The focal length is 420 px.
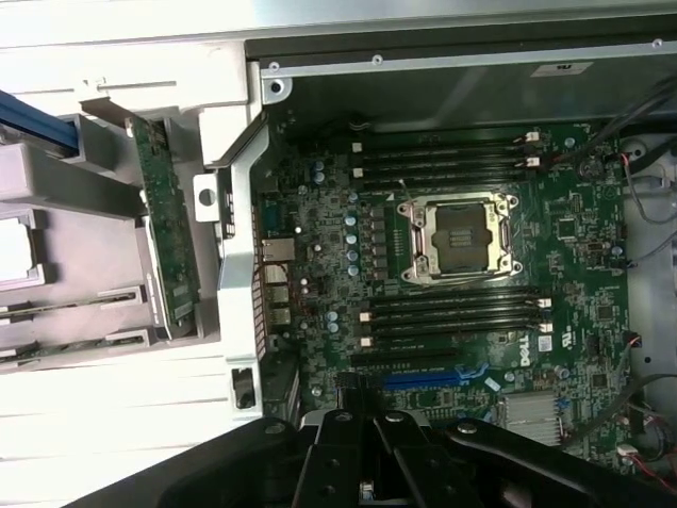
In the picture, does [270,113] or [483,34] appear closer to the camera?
[483,34]

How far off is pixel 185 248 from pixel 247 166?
0.145m

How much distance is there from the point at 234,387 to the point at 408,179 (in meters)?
0.223

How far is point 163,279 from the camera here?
0.290 m

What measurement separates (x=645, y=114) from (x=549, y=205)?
0.296ft

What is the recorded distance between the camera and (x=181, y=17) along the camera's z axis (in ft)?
1.211

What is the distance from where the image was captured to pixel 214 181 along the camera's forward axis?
0.217 metres

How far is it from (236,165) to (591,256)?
304 mm

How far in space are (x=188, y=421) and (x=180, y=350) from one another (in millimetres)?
64

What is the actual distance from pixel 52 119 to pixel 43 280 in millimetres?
136

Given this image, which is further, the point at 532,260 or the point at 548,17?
the point at 532,260

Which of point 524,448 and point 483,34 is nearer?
point 524,448

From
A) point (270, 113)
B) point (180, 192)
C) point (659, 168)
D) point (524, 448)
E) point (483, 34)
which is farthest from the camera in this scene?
point (659, 168)

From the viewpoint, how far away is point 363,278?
352mm

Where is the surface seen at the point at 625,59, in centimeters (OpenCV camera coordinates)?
(14.6, -10.0, 21.3)

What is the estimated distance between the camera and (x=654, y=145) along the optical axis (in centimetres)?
36.2

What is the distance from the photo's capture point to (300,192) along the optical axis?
350 millimetres

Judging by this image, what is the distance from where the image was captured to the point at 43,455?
37.1cm

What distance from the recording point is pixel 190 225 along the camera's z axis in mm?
365

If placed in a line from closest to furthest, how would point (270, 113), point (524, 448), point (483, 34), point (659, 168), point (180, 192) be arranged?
1. point (524, 448)
2. point (483, 34)
3. point (270, 113)
4. point (180, 192)
5. point (659, 168)

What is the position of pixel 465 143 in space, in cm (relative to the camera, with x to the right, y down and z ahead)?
(10.6, -9.2, 35.0)

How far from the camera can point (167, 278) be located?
11.70 inches

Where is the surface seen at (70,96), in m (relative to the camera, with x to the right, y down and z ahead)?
(-0.237, -0.140, 0.369)
